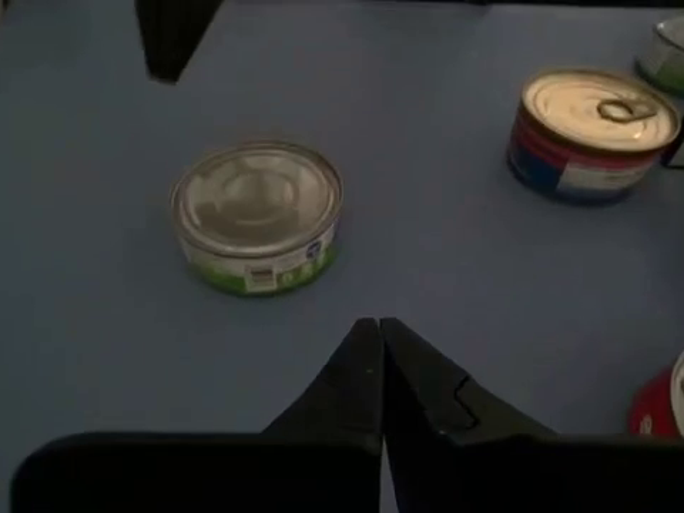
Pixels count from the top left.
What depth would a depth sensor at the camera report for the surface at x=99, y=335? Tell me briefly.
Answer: 212 millimeters or so.
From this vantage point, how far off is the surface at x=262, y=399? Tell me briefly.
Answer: The surface at x=262, y=399 sits about 194 millimeters away.
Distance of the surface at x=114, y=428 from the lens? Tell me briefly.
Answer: Approximately 185 millimeters.
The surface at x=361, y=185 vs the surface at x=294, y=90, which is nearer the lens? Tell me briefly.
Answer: The surface at x=361, y=185, I think.
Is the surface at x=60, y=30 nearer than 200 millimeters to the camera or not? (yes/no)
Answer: No
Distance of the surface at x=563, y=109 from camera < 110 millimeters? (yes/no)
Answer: No
